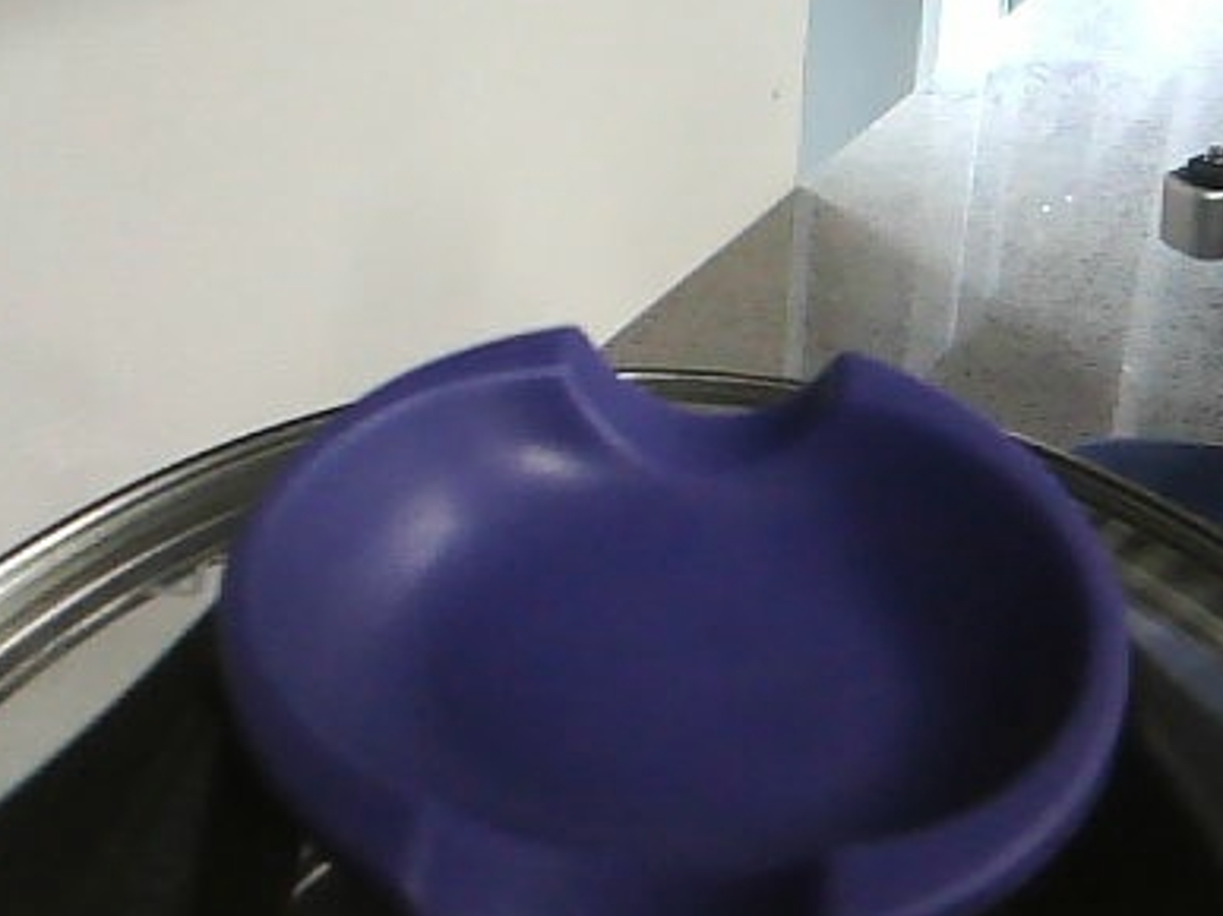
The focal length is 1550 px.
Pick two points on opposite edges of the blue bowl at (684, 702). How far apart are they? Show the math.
Physical size ≈ 5.7 cm
Edge pixels: (222, 629), (1123, 708)
Size in the image = √((1123 - 222)² + (708 - 629)²) = 904 px
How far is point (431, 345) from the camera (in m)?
0.579
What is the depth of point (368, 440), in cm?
12.0
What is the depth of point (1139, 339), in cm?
72.9
